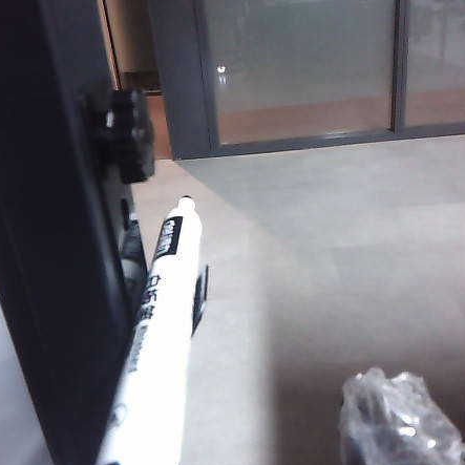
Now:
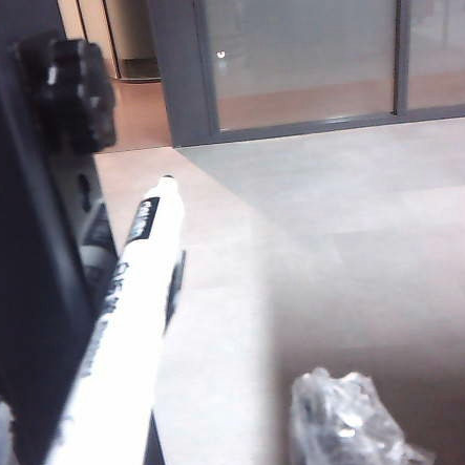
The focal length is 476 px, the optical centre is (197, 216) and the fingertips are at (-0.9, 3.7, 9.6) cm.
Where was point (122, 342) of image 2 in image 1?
[159, 345]
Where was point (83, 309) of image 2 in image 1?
[124, 315]
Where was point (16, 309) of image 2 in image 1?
[69, 314]
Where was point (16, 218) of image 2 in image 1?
[75, 237]
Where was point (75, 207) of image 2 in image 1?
[119, 227]
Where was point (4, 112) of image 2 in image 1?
[75, 150]
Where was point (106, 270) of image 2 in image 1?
[139, 282]
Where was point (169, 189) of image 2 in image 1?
[189, 208]
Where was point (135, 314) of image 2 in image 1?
[168, 320]
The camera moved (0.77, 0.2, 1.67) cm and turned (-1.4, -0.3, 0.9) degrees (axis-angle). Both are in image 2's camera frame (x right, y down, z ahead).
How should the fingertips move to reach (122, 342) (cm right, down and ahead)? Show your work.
Match in image 1: (159, 345)
Lens distortion: small
Corrected for the turn = (159, 345) rotated by (1.4, 0.3, -0.9) degrees = (164, 333)
Parallax in x = 164 - 122 = 42 px
Pixels from centre = 164 - 197 = -33 px
Depth = (focal length * move right - pixels from centre * move ahead) / parallax = (476 * 0.77 - (-33) * 1.67) / 42 = (366.52 - (-55.11)) / 42 = 421.63 / 42 = 10.0 cm
Right of the camera = (x - centre x) * depth / focal length = (122 - 197) * 10.0 / 476 = -1.6 cm
Down from the camera = (y - centre y) * depth / focal length = (342 - 216) * 10.0 / 476 = 2.6 cm
From the fingertips = (right, down, depth) - fingertips = (-1.6, 2.6, 10.0) - (-0.9, 3.7, 9.6) = (-0.7, -1.1, 0.4) cm
If I closed now, would that point be between the fingertips? maybe
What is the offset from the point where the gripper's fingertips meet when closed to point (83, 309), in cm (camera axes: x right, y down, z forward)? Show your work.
Match in image 1: (124, 315)
Lens distortion: small
Corrected for the turn = (124, 315) rotated by (1.4, 0.3, -0.9) degrees = (128, 304)
Parallax in x = 128 - 83 = 45 px
Pixels from centre = 128 - 197 = -69 px
Depth = (focal length * move right - pixels from centre * move ahead) / parallax = (476 * 0.77 - (-69) * 1.67) / 45 = (366.52 - (-115.23)) / 45 = 481.75 / 45 = 10.7 cm
Right of the camera = (x - centre x) * depth / focal length = (83 - 197) * 10.7 / 476 = -2.6 cm
Down from the camera = (y - centre y) * depth / focal length = (309 - 216) * 10.7 / 476 = 2.1 cm
From the fingertips = (right, down, depth) - fingertips = (-2.6, 2.1, 10.7) - (-0.9, 3.7, 9.6) = (-1.7, -1.6, 1.1) cm
If I closed now, would that point be between the fingertips? no
